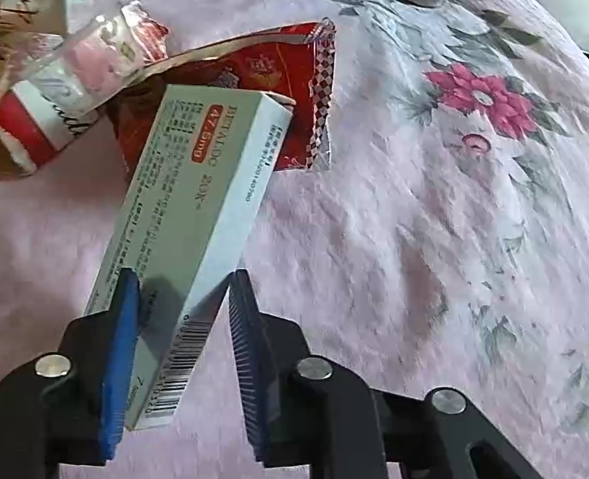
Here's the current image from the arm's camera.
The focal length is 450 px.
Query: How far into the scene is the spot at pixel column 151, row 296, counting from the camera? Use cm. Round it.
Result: That's 11 centimeters.
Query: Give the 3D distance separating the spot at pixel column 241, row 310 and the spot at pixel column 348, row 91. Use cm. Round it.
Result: That's roughly 18 centimeters.
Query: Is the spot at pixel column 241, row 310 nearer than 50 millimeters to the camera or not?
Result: No
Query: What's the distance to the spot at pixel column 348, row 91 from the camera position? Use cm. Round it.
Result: Its depth is about 25 centimeters.
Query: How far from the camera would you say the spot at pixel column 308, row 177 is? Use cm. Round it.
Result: It's about 21 centimeters away.
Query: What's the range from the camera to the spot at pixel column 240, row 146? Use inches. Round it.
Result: Close to 4 inches.
